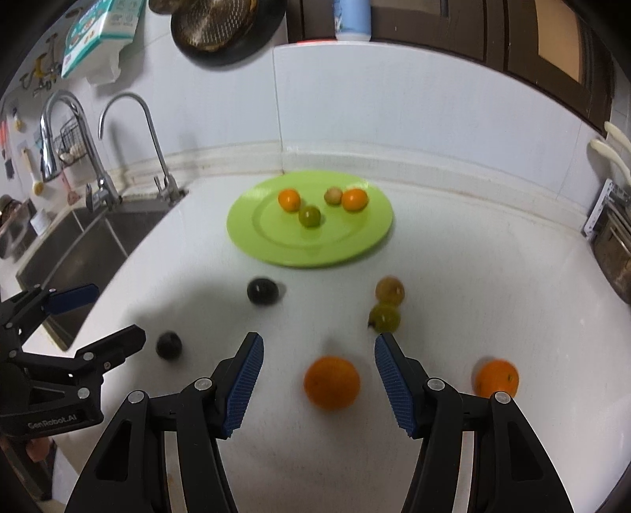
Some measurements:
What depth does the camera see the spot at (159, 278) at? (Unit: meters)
0.263
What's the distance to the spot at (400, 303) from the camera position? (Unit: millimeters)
229
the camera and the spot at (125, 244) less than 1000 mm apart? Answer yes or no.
Yes
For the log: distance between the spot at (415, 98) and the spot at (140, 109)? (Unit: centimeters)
58.7
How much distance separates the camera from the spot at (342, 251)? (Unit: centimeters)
25.8
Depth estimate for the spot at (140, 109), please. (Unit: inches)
14.1
